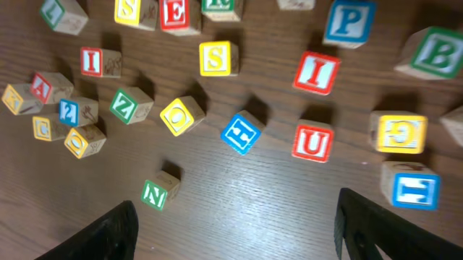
Prompt: Split the photo with one vertical cut so the green-faced cube near <132, 103> and the blue-framed block near <240, 136> land in different parts: is the blue-framed block near <240, 136> in the left or right part? Format: JSON
Response: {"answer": "right"}

Prompt: Numbering the items starting from the image's left edge, which gets number 1, the yellow block near <402, 128> or the blue-framed block near <240, 136>? Format: JSON
Response: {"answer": "the blue-framed block"}

Prompt: Turning the picture a quarter turn clockwise, is the yellow block near <402, 128> then below or above the green-faced cube near <132, 103>? Format: JSON
Response: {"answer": "below"}

